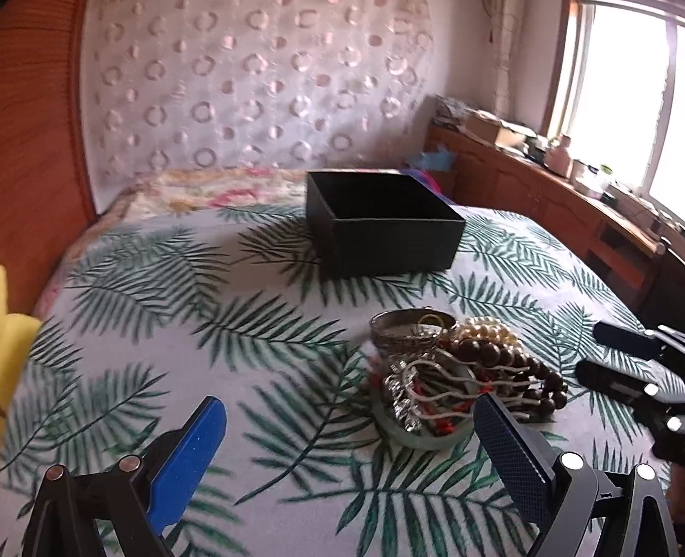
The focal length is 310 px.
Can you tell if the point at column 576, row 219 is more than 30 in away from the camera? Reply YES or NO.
YES.
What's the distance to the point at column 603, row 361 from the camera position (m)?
Close to 0.213 m.
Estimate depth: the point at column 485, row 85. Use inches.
69.3 in or so.
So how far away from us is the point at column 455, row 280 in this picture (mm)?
The camera is 286 mm from the point at column 455, row 280.
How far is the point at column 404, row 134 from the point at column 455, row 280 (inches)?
About 82.5 in, straight-line.
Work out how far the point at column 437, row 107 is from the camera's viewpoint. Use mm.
Depth: 1988 mm.
